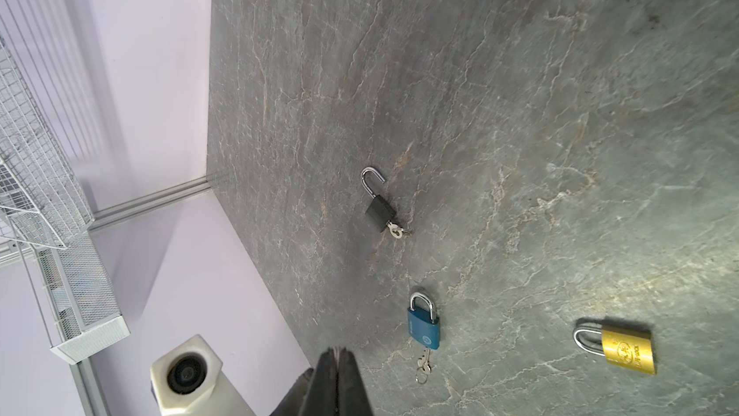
Question: how far is the black padlock near 380,211 from the brass padlock near 625,346 in real life
Measure in inches. Digits only.
Answer: 8.3

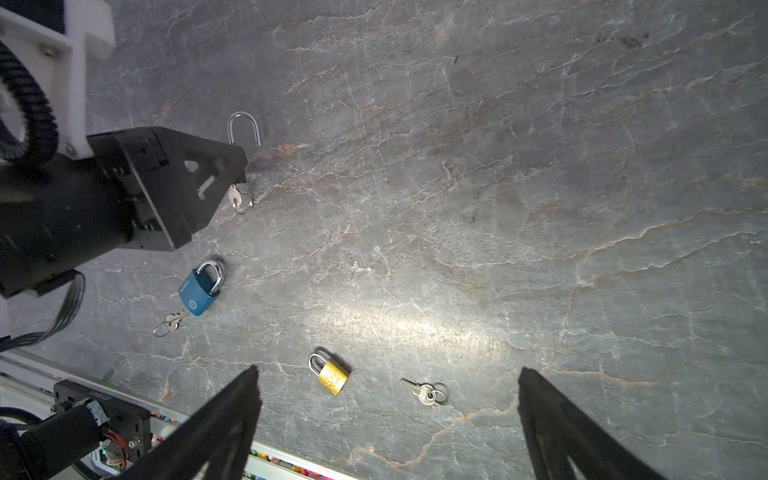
Question: how far is the brass padlock near 332,377 from the blue padlock near 198,291 in real life
Measure in inches. Digits only.
Answer: 6.7

